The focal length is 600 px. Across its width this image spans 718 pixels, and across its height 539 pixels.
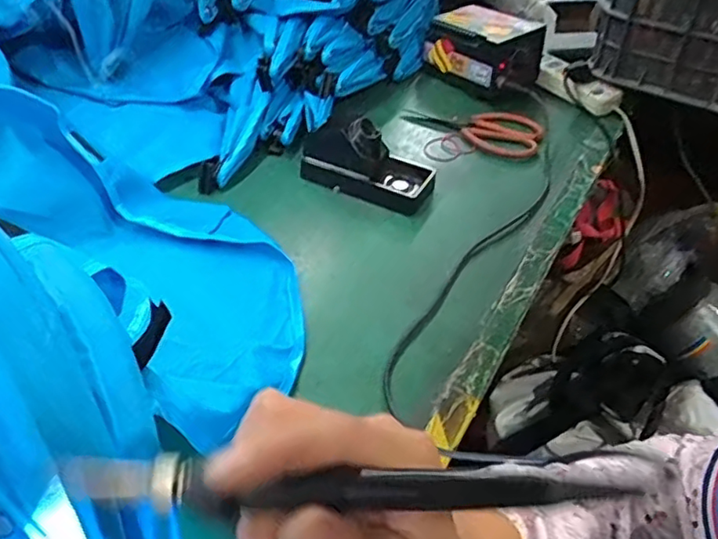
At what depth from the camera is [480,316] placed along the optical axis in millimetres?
584

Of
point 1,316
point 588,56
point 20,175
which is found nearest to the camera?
point 1,316

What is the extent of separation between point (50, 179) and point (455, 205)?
0.45 metres

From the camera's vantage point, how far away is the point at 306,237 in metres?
0.64

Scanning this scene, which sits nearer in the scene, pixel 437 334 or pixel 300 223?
pixel 437 334

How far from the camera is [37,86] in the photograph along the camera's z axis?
2.496 feet

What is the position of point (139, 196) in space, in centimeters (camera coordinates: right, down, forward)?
(-22.9, -7.6, 62.6)

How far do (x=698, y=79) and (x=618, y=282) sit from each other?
0.36 meters

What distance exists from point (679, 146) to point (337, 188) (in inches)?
20.08

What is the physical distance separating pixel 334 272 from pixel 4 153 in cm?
32.9

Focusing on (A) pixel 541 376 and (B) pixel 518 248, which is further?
(A) pixel 541 376

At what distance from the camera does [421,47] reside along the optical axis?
2.807 ft

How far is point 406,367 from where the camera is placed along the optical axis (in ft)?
1.77

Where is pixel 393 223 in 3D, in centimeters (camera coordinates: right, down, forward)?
(4.0, -5.3, 69.0)

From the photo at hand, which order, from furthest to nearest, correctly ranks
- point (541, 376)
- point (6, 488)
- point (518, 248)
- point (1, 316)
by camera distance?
point (541, 376)
point (518, 248)
point (1, 316)
point (6, 488)

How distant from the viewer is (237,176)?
704 millimetres

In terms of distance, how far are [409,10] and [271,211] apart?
378 millimetres

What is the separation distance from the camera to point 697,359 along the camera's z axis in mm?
863

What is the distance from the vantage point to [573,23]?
2.681 feet

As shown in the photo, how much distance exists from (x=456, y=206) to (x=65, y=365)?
53.6 cm

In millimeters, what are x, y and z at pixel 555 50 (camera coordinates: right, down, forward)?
(270, -301, 826)

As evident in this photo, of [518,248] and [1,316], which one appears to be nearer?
[1,316]

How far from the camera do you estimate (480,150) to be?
0.76 meters
